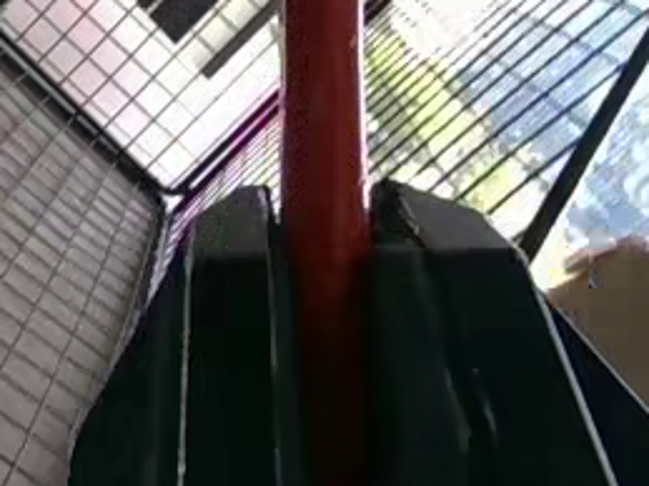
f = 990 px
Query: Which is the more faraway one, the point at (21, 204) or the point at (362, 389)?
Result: The point at (21, 204)
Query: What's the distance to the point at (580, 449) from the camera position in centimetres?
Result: Approximately 6.7 cm
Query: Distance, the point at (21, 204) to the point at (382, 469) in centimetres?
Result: Approximately 27.1 cm
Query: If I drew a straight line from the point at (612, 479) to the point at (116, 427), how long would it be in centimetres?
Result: Approximately 3.2 cm
